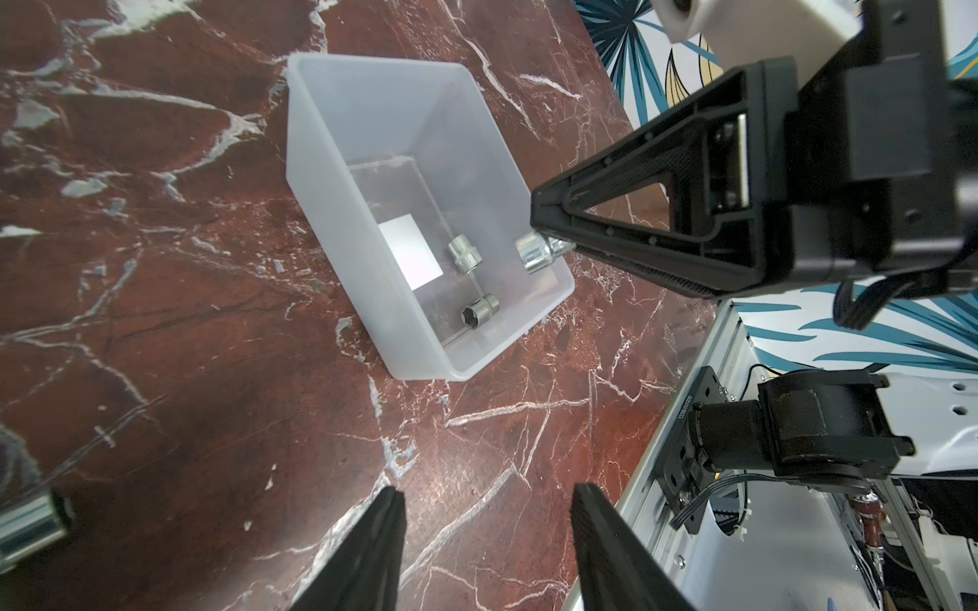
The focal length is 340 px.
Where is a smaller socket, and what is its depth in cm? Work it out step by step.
Pixel: (477, 312)
Edge pixels: (463, 322), (498, 299)
Size in the image = √((498 - 463)² + (322 - 299)²) = 42 px
Real size ≈ 2.8 cm
Distance from the camera = focal length · real size / size in the image = 340 · 2.8 / 42 = 22.7 cm
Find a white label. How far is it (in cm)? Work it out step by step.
Pixel: (419, 266)
Edge pixels: (394, 219), (428, 282)
Size in the image = √((428 - 394)² + (282 - 219)²) = 72 px
Real size ≈ 4.6 cm
Distance from the camera = focal length · real size / size in the image = 340 · 4.6 / 72 = 21.7 cm
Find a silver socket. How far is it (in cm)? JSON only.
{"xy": [538, 249], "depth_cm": 14.8}
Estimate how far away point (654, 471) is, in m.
0.324
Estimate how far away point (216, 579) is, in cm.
13.5
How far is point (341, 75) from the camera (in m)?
0.157
